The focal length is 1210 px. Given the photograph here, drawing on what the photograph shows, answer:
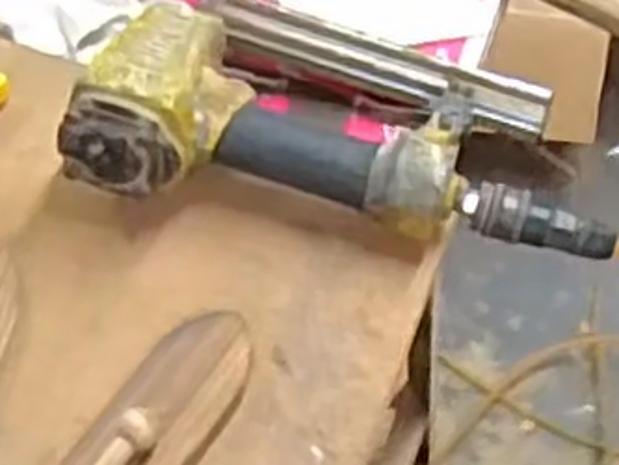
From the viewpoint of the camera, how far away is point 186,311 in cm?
62.2

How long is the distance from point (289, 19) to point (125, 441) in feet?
0.859

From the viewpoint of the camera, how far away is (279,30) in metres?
0.687

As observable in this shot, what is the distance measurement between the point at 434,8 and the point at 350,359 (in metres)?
0.237

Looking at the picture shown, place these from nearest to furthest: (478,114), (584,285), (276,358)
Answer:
(276,358), (478,114), (584,285)

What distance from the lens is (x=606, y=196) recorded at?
1.345 m

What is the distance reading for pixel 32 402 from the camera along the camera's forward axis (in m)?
0.600

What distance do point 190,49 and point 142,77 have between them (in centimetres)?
3.4

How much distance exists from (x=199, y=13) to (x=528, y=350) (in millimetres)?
717

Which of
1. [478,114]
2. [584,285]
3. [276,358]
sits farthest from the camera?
[584,285]

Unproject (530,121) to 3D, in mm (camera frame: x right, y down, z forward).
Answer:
(122, -61, 662)

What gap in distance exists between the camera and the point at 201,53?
0.630 metres

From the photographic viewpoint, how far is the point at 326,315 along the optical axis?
61.5 cm

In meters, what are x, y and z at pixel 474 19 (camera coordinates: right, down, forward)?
(0.098, -0.127, 0.713)

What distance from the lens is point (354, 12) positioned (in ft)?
2.378

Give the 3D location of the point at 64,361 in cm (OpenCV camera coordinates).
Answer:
(-11.8, 6.2, 60.9)

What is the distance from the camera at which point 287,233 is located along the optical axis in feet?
2.104

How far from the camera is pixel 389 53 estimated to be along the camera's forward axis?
0.680 meters

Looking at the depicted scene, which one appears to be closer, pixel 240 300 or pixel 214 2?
pixel 240 300

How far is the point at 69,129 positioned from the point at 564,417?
30.12 inches

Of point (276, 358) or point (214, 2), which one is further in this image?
point (214, 2)

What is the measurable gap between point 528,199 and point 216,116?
16.2cm
